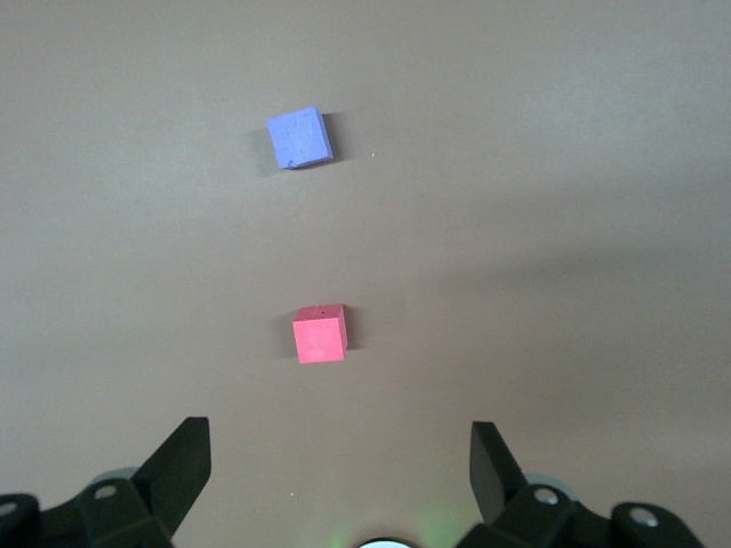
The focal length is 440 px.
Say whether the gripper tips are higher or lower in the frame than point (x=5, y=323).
lower

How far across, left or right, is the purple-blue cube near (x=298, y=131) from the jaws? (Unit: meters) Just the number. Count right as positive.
-0.073

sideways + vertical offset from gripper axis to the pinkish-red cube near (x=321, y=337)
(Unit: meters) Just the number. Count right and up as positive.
[-0.052, -0.049]

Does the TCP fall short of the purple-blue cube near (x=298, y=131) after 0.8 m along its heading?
no

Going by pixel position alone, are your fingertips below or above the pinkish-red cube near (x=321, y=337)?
below

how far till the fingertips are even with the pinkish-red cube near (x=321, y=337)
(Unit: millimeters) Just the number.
407

